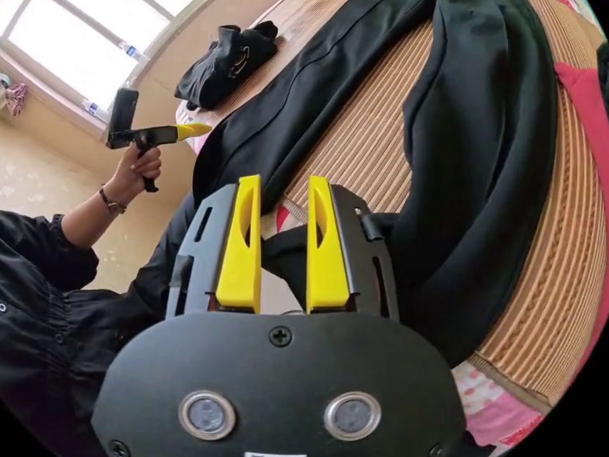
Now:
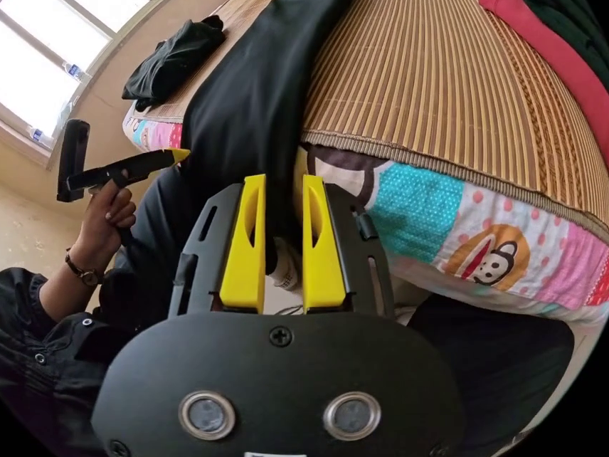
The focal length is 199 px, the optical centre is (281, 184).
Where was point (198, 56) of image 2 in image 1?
[247, 68]
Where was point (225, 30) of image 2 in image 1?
[279, 37]
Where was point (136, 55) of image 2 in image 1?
[194, 43]
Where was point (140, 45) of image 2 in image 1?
[199, 32]
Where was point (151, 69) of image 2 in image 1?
[201, 76]
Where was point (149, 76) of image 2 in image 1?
[199, 83]
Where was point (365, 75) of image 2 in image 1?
[395, 170]
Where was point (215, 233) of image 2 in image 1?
on the gripper
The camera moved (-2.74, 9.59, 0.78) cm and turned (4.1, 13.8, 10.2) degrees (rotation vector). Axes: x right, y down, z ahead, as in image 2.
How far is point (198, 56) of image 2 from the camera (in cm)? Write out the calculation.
In image 1: (247, 68)
Lens distortion: too large to triangulate
Estimated depth ~ 42.4 cm
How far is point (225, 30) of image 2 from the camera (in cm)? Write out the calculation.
In image 1: (279, 37)
Lens distortion: too large to triangulate
Estimated depth ~ 50.4 cm
